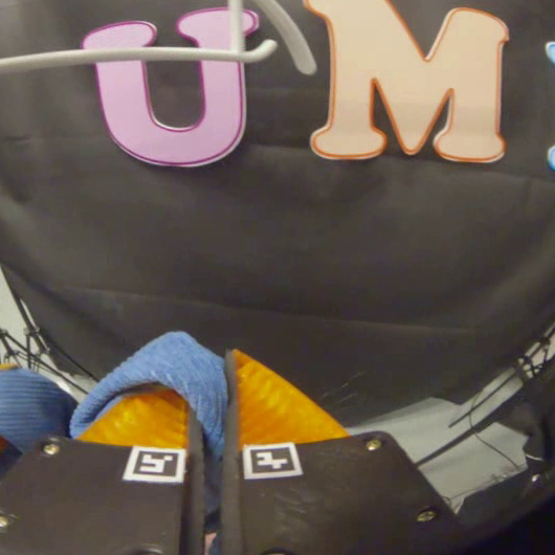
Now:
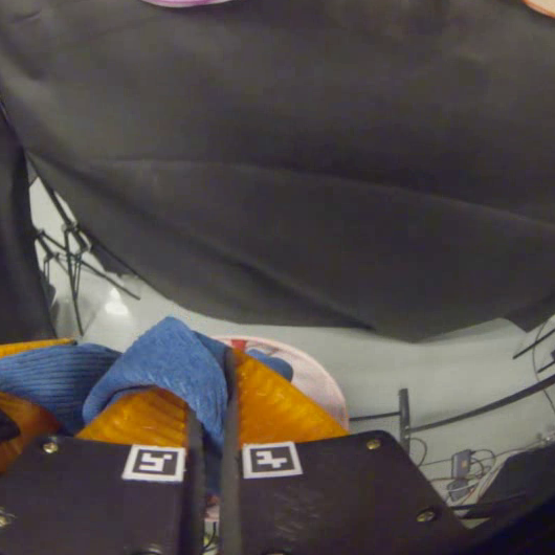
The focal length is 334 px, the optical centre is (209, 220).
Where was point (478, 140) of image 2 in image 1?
[388, 273]
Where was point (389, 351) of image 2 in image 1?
hidden
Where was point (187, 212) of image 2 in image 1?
[145, 330]
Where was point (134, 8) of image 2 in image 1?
[115, 153]
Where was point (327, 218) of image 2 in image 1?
[264, 337]
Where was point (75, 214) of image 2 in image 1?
[36, 320]
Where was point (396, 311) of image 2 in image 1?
[331, 405]
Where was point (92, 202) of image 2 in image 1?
[56, 315]
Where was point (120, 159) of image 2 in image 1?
[89, 283]
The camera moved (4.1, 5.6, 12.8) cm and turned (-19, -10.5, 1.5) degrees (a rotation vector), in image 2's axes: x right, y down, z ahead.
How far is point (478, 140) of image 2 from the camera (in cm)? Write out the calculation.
In image 1: (388, 273)
Lens distortion: too large to triangulate
Depth by eye ≈ 34.6 cm
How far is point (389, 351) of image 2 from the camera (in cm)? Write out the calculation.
In image 1: hidden, so can't triangulate
Depth by eye ≈ 86.3 cm
